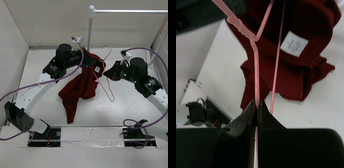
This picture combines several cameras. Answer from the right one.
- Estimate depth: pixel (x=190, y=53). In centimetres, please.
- Maybe 76.1 cm.
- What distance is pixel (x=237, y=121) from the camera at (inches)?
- Depth: 3.5 in.
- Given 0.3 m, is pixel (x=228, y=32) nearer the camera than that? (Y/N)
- N.
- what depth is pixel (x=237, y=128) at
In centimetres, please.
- It's roughly 7.7 cm from the lens.
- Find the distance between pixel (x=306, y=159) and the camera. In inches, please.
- Depth: 1.1 in.
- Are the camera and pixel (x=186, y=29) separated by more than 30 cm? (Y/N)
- N.
